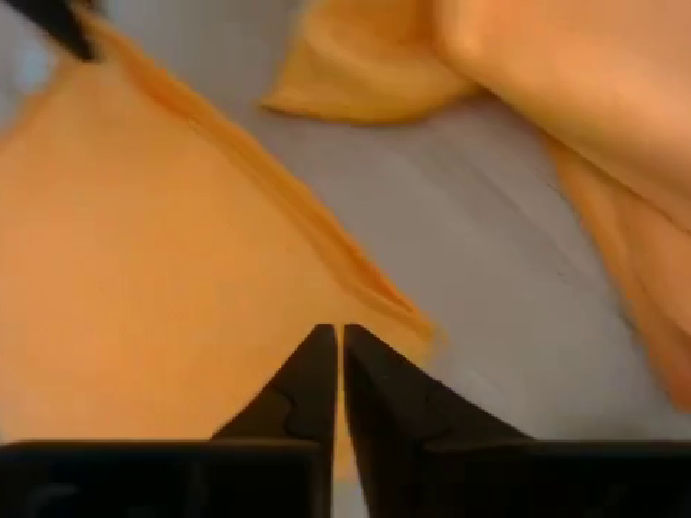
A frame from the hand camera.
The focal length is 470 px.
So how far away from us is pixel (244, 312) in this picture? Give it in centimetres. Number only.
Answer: 18.4
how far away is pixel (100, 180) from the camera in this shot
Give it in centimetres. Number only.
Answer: 20.8
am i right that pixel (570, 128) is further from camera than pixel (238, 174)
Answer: no
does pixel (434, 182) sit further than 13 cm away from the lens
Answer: yes
